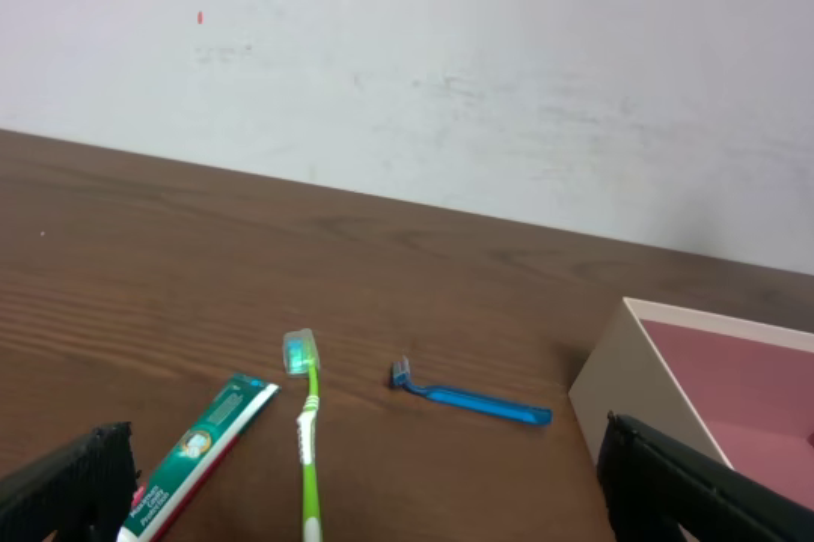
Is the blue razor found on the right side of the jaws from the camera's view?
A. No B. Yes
B
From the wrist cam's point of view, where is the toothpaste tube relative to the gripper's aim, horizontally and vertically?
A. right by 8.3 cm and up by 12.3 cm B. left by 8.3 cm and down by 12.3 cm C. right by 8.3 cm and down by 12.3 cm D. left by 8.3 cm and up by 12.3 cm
B
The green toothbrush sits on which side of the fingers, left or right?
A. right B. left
B
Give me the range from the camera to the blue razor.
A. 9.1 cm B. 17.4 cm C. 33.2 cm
C
